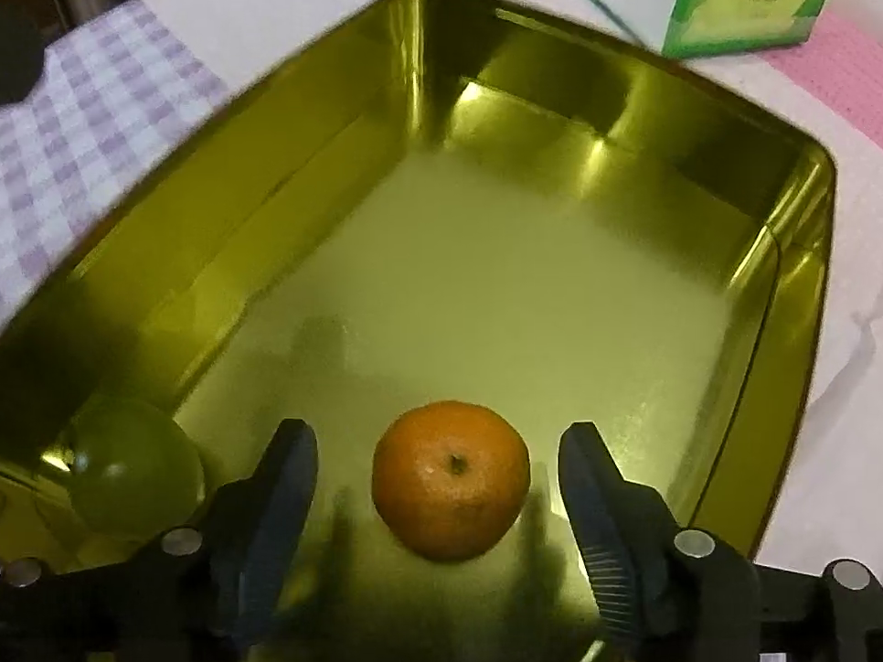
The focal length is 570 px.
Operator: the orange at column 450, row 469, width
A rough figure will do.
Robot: About 4 cm.
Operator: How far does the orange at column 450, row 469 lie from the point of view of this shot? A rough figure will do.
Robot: 12 cm from the camera.
